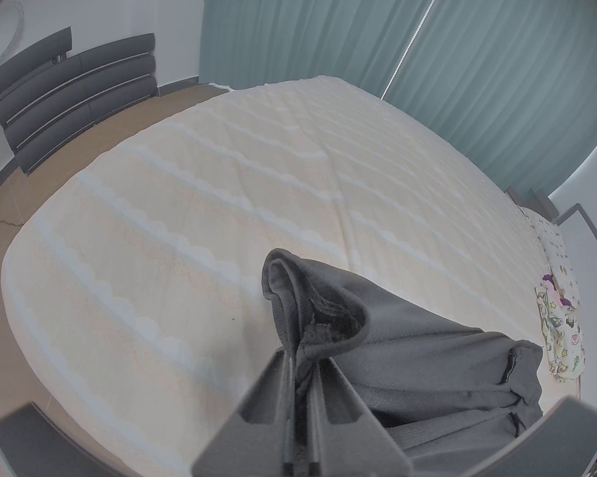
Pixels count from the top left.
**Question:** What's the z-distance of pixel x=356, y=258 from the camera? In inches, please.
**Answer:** 8.2

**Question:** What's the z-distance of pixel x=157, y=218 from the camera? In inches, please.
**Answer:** 6.7

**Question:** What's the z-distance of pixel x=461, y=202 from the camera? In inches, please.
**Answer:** 16.3

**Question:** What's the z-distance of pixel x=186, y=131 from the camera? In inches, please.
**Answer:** 10.1

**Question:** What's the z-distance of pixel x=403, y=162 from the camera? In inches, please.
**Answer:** 16.2

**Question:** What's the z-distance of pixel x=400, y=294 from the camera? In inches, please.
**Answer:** 7.9

